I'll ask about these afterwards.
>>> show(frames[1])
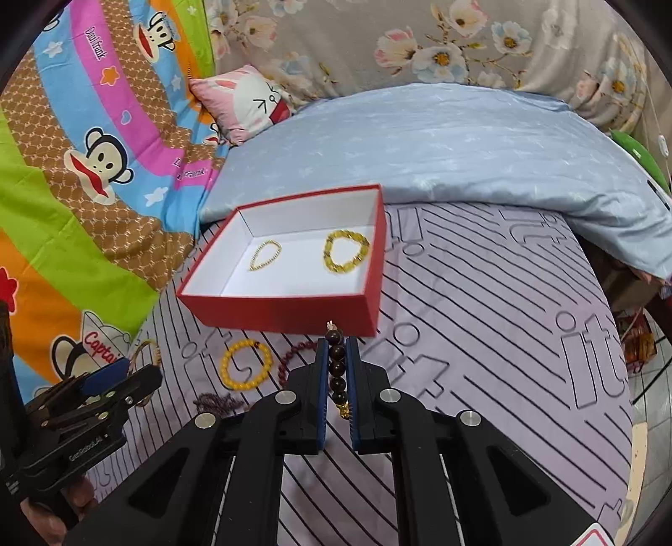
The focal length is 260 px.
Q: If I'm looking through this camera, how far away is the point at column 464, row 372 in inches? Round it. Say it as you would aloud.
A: Eight inches.
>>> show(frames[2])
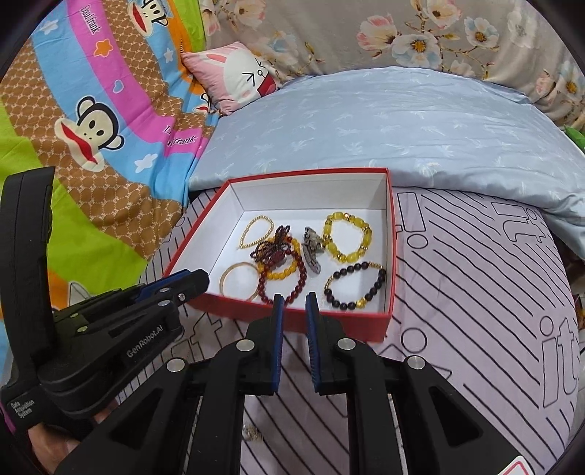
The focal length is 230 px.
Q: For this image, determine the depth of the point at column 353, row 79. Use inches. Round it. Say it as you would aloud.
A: Twenty-eight inches.
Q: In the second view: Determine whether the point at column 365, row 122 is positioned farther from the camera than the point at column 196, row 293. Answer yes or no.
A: Yes.
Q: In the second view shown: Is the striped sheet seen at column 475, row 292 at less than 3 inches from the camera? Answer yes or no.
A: No.
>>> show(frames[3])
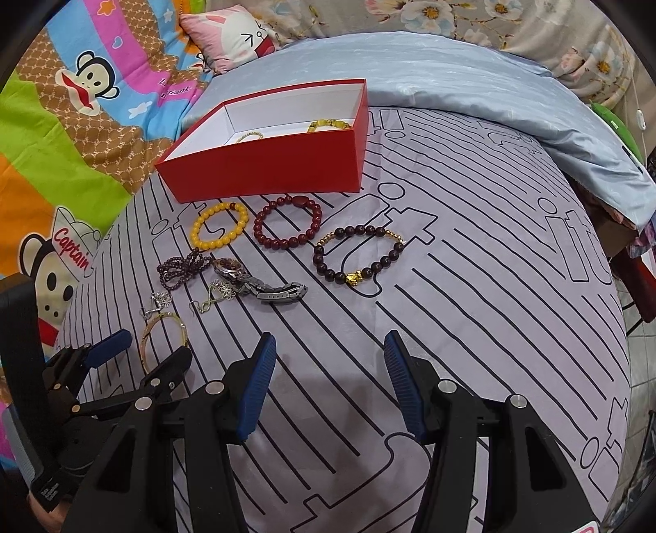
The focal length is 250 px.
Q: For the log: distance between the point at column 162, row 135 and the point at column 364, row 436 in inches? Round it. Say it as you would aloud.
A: Twenty-four inches.
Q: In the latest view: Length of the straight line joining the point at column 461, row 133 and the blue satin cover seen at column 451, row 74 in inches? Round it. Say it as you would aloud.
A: Eleven inches.
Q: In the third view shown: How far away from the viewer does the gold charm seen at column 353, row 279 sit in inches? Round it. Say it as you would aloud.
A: Seven inches.
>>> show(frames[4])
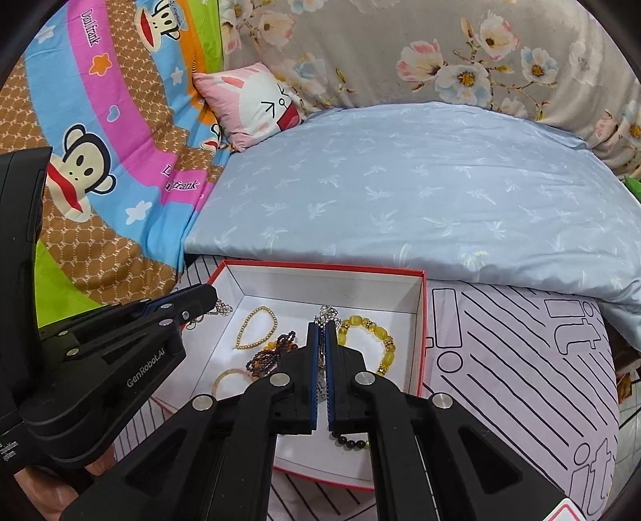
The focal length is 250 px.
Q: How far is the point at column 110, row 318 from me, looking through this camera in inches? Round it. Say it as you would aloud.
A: Four inches.
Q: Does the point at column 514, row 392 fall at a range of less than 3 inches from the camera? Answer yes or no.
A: No.
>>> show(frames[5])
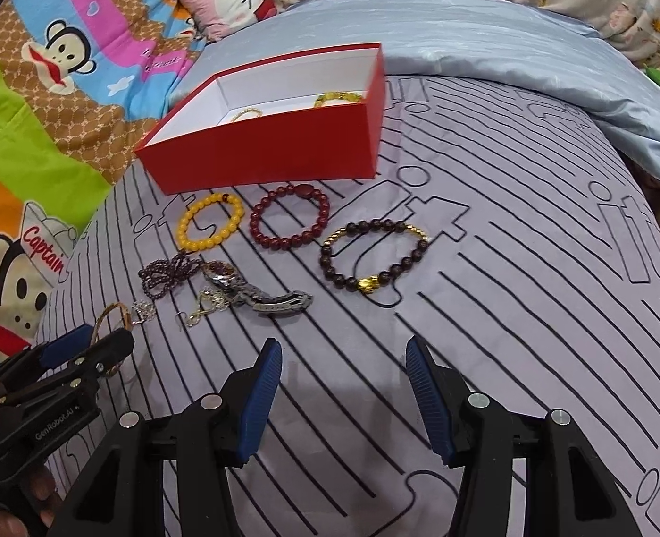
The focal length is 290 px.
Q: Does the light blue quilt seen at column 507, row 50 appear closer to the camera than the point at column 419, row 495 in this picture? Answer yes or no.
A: No.
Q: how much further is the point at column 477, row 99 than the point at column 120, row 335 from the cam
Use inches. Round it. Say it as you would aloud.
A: Five inches.
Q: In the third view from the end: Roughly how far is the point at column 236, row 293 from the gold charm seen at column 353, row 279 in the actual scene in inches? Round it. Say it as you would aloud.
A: Four inches.
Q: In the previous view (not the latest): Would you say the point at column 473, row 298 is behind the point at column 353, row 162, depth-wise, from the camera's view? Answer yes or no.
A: No.
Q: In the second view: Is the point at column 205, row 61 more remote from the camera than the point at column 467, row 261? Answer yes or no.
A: Yes.
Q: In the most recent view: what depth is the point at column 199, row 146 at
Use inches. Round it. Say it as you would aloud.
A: Eight inches.
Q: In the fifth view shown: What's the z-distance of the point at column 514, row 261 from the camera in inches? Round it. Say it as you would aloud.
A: Six inches.
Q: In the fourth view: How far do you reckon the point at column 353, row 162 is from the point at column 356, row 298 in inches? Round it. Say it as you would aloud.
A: Thirteen inches.
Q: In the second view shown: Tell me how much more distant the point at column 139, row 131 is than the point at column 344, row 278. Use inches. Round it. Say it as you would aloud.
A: Nine inches.
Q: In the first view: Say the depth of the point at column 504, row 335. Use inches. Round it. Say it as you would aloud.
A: Eight inches.
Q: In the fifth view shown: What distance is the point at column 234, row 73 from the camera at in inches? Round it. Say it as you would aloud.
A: Twelve inches.
